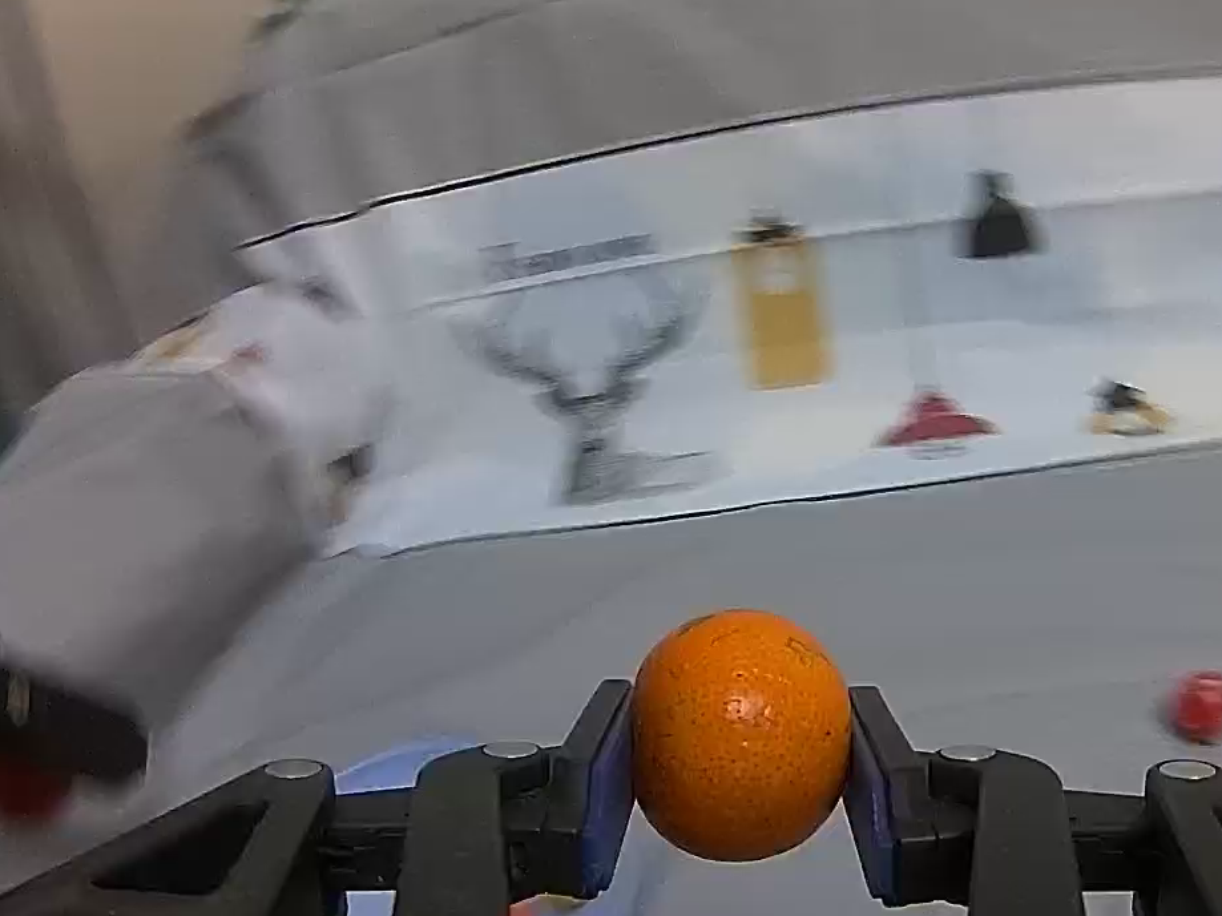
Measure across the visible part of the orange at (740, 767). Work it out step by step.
Actual size ≈ 3.3 cm
Edges: (740, 610), (740, 860)
Apparent size = 860 − 610 = 250 px
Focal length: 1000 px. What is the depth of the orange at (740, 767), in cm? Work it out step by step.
Distance = focal length × actual size ÷ apparent size = 1000 × 3.3 ÷ 250 = 13.2 cm
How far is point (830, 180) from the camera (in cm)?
70.0
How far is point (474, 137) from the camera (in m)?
0.73
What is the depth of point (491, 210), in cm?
74.6
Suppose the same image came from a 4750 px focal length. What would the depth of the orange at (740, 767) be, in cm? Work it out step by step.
Distance = focal length × actual size ÷ apparent size = 4750 × 3.3 ÷ 250 = 62.7 cm
